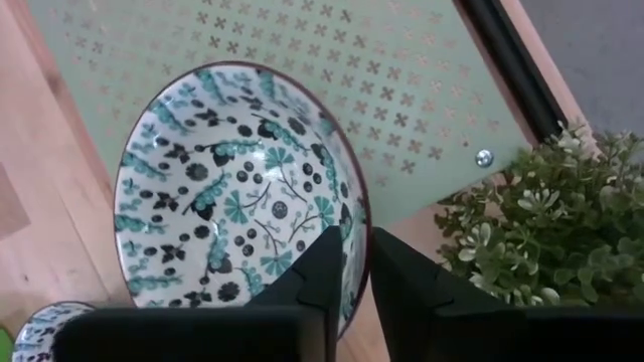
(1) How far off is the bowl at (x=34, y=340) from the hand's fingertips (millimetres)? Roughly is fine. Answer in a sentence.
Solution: The gap between the jaw tips and the bowl at (x=34, y=340) is about 355 millimetres.
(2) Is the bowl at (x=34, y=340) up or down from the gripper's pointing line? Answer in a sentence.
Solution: To aim directly at the bowl at (x=34, y=340), the end effector must shift, in its own frame, down.
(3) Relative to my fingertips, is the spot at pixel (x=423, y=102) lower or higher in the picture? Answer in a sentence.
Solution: In the picture, the spot at pixel (x=423, y=102) appears higher than the fingertips.
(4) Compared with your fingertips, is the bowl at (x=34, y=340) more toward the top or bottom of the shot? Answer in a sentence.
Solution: The bowl at (x=34, y=340) is closer to the bottom edge than the fingertips.
